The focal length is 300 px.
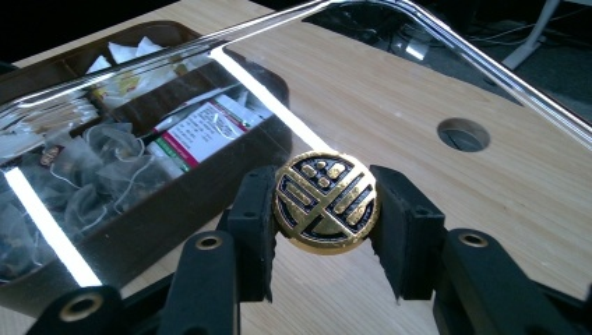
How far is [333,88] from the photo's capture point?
0.36 meters

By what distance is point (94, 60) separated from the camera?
0.34 meters

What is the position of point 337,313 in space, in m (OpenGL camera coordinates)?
(0.028, -0.097, -0.201)

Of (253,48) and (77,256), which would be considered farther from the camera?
(253,48)

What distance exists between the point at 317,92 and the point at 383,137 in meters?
0.10

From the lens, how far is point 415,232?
0.232 feet

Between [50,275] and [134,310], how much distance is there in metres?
0.15

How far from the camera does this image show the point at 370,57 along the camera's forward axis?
405 mm

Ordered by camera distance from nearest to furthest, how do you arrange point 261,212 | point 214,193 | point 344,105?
point 261,212 → point 214,193 → point 344,105

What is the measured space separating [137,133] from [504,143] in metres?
0.34

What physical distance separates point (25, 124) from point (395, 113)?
0.37 meters

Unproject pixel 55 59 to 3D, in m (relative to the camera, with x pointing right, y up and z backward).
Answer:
(-0.258, 0.116, -0.323)

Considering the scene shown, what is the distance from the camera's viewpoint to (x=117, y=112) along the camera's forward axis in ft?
0.90

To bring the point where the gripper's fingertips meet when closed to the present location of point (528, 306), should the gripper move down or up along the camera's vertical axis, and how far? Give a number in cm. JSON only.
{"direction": "down", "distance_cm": 1.6}

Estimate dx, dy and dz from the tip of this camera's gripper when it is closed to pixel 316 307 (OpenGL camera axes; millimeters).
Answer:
(5, -89, -92)

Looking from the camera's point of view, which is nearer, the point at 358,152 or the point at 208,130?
the point at 208,130

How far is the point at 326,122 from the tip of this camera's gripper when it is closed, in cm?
22.1

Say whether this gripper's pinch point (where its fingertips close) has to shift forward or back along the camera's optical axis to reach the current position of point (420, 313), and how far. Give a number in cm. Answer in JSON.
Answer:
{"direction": "forward", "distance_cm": 8.7}

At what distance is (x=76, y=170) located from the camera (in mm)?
217

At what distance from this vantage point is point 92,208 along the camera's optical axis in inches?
8.17

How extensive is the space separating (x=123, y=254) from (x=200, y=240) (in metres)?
0.17

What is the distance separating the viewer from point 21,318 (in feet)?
0.69

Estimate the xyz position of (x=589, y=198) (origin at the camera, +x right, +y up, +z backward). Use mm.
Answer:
(243, -26, -249)

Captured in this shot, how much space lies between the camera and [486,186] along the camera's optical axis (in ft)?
0.86

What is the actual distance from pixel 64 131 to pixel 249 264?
0.860 feet

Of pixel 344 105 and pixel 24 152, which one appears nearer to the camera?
pixel 24 152

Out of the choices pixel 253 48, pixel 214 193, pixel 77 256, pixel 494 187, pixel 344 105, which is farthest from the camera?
pixel 253 48
